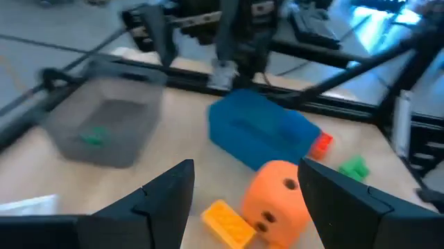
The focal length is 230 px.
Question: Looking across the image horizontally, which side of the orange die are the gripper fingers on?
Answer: left

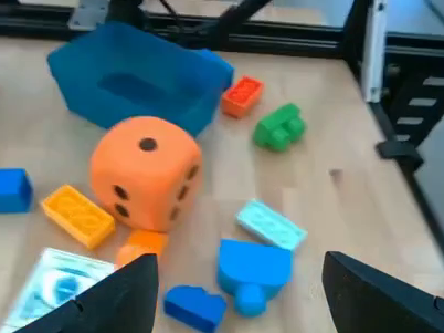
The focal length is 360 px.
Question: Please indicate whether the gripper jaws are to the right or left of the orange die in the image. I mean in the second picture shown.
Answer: right

